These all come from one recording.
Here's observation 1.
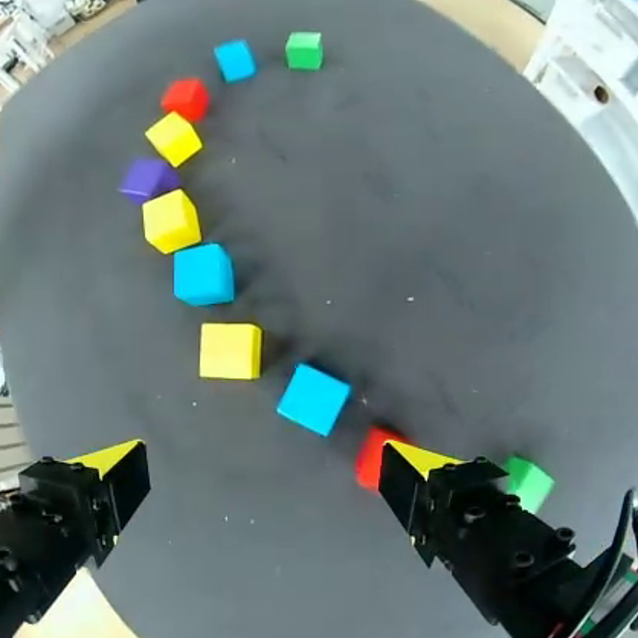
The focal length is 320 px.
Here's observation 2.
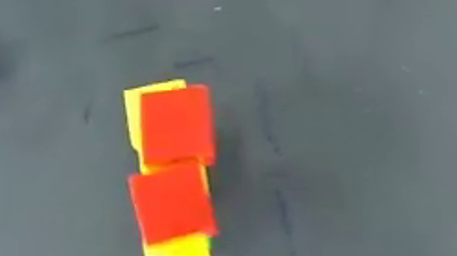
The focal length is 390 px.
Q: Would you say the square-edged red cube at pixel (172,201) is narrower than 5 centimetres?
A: yes
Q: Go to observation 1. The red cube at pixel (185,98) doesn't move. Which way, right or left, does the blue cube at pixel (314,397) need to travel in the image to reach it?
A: left
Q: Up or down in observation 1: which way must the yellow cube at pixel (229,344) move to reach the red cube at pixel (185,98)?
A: up
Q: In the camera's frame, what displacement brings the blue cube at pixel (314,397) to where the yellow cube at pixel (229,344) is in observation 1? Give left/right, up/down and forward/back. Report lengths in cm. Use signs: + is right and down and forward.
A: [-5, -3, 1]
